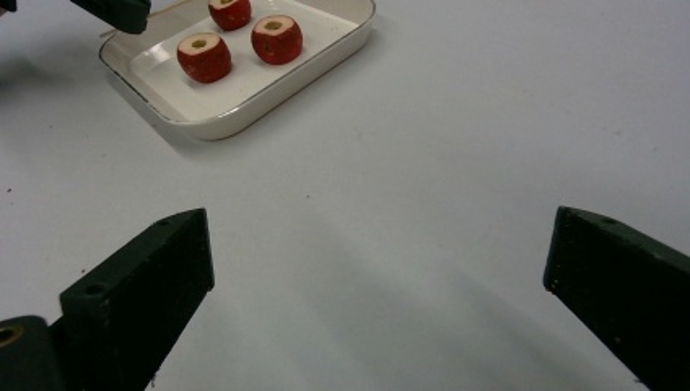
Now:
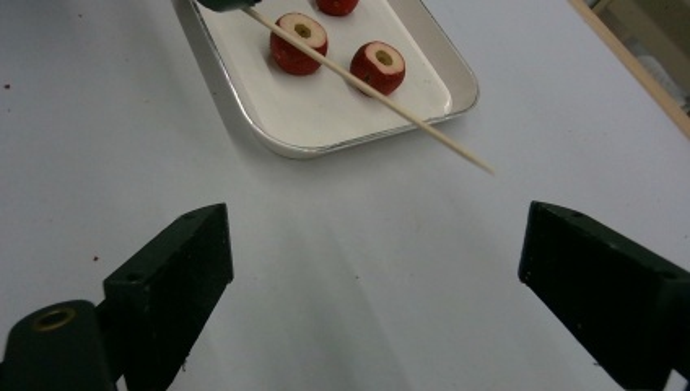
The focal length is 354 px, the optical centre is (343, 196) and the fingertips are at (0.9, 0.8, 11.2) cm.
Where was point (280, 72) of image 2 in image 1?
[202, 86]
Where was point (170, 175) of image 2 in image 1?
[130, 193]
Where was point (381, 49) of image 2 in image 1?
[269, 21]
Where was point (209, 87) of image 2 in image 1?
[147, 122]
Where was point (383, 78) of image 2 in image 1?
[278, 39]
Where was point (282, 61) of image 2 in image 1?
[194, 74]
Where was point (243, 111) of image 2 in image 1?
[161, 115]
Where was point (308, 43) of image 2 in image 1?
[205, 48]
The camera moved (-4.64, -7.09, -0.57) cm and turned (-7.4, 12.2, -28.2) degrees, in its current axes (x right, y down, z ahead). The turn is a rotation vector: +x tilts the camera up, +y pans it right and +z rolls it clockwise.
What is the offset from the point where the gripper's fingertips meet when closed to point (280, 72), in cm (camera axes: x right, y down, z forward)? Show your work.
Same point in image 1: (202, 86)
Lens distortion: small
Corrected for the turn = (202, 86) rotated by (7.4, -12.2, 28.2) degrees = (192, -63)
Shift in y = -63 - 72 = -135 px
Pixels from centre = -63 - 196 = -259 px
Depth = (focal length * move down - pixels from centre * move ahead) / shift = (354 * (-7.09) - (-259) * (-0.57)) / (-135) = (-2509.86 - 147.63) / (-135) = -2657.49 / (-135) = 19.7 cm
Right of the camera = (x - centre x) * depth / focal length = (280 - 343) * 19.7 / 354 = -3.5 cm
Down from the camera = (y - centre y) * depth / focal length = (72 - 196) * 19.7 / 354 = -6.9 cm
Offset = (right, down, depth) - fingertips = (-3.5, -6.9, 19.7) - (0.9, 0.8, 11.2) = (-4.4, -7.7, 8.5) cm
Between the fingers? no
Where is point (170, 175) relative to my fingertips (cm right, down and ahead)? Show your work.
Same point in image 1: (130, 193)
Lens distortion: small
Corrected for the turn = (130, 193) rotated by (7.4, -12.2, 28.2) degrees = (51, 2)
Shift in y = 2 - 175 = -173 px
Pixels from centre = 2 - 196 = -194 px
Depth = (focal length * move down - pixels from centre * move ahead) / shift = (354 * (-7.09) - (-194) * (-0.57)) / (-173) = (-2509.86 - 110.58) / (-173) = -2620.44 / (-173) = 15.1 cm
Right of the camera = (x - centre x) * depth / focal length = (170 - 343) * 15.1 / 354 = -7.4 cm
Down from the camera = (y - centre y) * depth / focal length = (175 - 196) * 15.1 / 354 = -0.9 cm
Offset = (right, down, depth) - fingertips = (-7.4, -0.9, 15.1) - (0.9, 0.8, 11.2) = (-8.3, -1.7, 3.9) cm
Between the fingers? no
